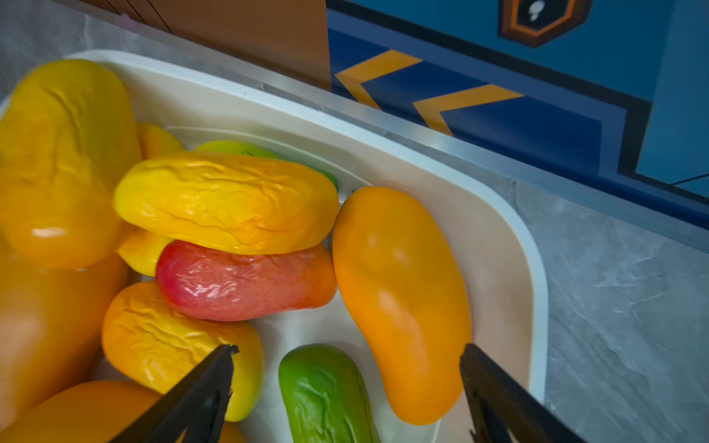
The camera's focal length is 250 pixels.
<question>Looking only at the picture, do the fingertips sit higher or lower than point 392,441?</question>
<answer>higher</answer>
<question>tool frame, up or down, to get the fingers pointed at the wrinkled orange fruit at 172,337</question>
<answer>down</answer>
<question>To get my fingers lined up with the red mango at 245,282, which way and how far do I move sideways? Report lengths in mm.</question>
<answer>left by 64</answer>
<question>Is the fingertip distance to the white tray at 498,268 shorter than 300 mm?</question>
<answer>yes</answer>
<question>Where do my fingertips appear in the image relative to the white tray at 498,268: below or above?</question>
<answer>below</answer>
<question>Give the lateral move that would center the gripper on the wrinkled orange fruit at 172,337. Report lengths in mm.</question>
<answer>left by 112</answer>
